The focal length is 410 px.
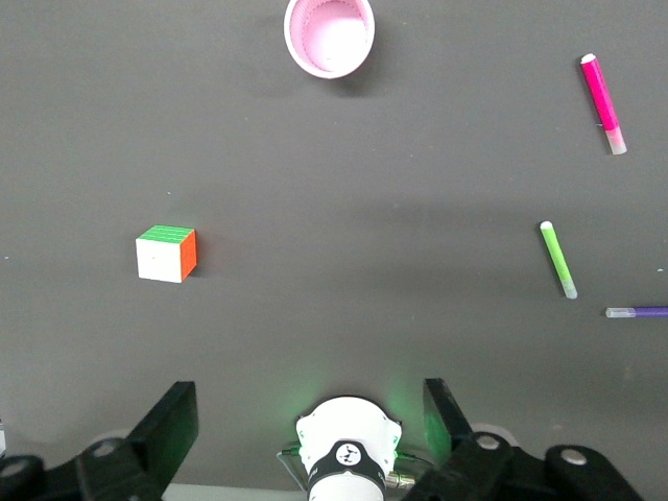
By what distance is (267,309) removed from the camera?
25.26 inches

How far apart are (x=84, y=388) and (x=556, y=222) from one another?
0.84m

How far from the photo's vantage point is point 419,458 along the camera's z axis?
743 millimetres

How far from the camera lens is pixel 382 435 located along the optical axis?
2.267 ft

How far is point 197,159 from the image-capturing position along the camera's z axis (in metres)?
0.55

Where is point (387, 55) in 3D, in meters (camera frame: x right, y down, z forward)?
(0.061, -0.242, 0.489)

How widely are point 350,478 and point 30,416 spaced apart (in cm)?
63.2

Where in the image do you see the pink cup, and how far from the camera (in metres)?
(329,38), 0.479 metres

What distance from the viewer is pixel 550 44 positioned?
0.47 m

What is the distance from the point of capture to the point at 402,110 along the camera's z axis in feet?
1.69

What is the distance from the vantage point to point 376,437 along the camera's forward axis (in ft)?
2.22

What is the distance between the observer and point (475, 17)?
46.8 centimetres

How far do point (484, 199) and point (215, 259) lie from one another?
40.0cm

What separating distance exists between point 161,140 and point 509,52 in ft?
1.50

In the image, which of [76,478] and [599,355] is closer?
[76,478]

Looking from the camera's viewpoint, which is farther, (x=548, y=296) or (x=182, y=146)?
(x=548, y=296)

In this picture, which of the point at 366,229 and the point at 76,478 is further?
the point at 366,229

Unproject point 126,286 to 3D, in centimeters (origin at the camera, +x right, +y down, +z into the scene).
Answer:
(-33.5, 5.0, 64.0)
